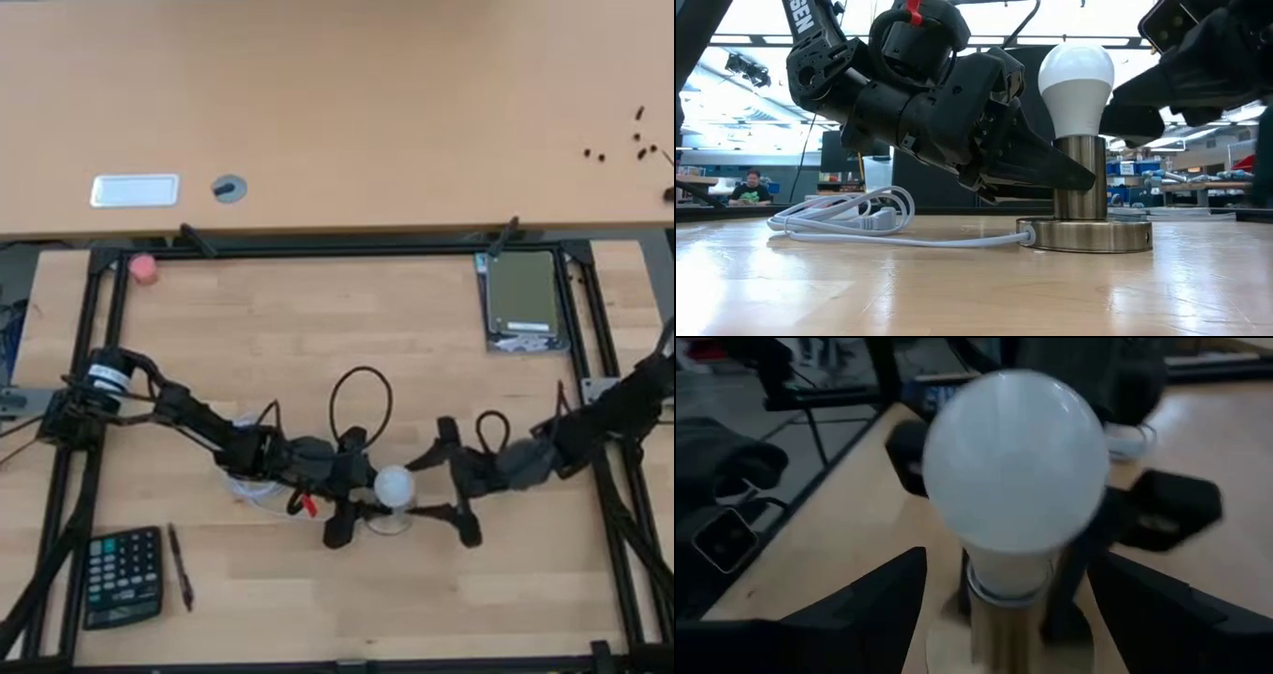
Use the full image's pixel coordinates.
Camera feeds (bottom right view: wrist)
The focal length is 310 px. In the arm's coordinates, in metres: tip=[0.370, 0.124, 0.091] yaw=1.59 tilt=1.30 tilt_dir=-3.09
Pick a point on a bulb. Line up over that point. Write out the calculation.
Bulb: at (1016, 468)
Where the gripper would land: (1007, 600)
Offset right in the image ≈ 0.004 m
Offset up in the image ≈ -0.006 m (measured parallel to the ground, though from here the point appears above the landing spot)
Image right, in the arm's axes = (cos(yaw), sin(yaw)) = (cos(1.59), sin(1.59)) = (-0.019, 1.000)
Image up, in the arm's axes = (-sin(yaw), cos(yaw)) = (-1.000, -0.019)
Move = offset right · image right + offset up · image up = 0.004 · (-0.019, 1.000) + (-0.006) · (-1.000, -0.019) = (0.006, 0.004) m
New position = tip + move = (0.370, 0.124) + (0.006, 0.004) = (0.376, 0.128) m
Distance to move = √(0.006² + 0.004²) = 0.007 m
Lined up already (within 0.02 m)? 0.007 < 0.02, so yes
